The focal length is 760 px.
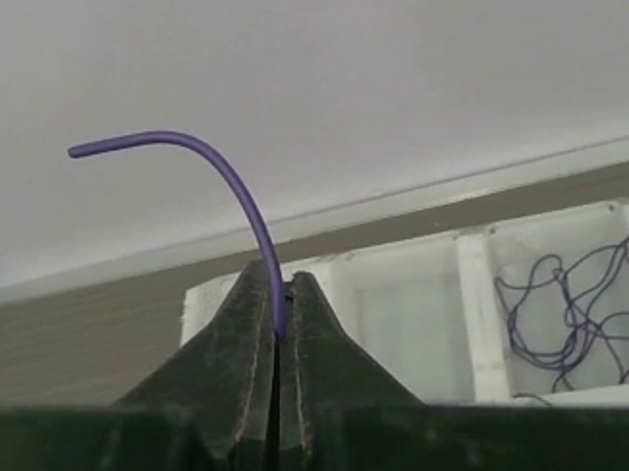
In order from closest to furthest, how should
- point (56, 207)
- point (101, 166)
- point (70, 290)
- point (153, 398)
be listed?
point (153, 398)
point (101, 166)
point (56, 207)
point (70, 290)

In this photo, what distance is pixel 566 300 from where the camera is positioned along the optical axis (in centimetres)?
60.7

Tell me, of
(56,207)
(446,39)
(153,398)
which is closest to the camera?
(153,398)

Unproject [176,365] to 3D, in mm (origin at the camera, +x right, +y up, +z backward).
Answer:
(-18, -16, -96)

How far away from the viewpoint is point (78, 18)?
55.5cm

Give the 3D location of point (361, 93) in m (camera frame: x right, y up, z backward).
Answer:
(0.039, 0.119, -0.631)

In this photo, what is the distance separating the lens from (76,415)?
0.035 meters

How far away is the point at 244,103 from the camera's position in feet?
2.082

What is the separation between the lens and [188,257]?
780 mm

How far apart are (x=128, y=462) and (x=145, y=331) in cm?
73.0

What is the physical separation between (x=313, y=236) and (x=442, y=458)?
27.94 inches

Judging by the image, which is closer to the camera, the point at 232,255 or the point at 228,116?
the point at 228,116

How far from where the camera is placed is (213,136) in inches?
26.29

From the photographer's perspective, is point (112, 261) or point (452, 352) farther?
point (112, 261)

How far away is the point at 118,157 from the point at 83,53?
12.5 centimetres

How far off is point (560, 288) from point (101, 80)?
1.339 ft

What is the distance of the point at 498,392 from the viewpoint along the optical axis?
0.508 metres

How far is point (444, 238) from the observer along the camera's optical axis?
628 millimetres

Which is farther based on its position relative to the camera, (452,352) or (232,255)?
(232,255)

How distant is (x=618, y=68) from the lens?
0.617 m

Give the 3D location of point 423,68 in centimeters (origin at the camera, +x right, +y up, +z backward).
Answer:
(8.8, 13.6, -61.1)

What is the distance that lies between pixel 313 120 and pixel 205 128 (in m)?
0.095

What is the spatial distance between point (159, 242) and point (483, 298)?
382mm
